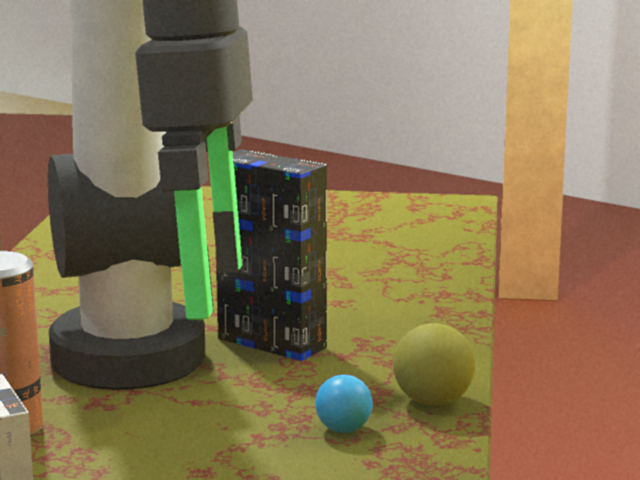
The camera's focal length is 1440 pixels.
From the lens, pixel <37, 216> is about 4254 millimetres away.
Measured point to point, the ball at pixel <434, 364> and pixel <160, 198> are 251 millimetres apart.
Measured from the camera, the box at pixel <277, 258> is 1197 millimetres away.
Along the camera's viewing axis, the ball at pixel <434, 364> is 1087 millimetres out.
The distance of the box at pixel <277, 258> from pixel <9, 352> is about 257 millimetres.
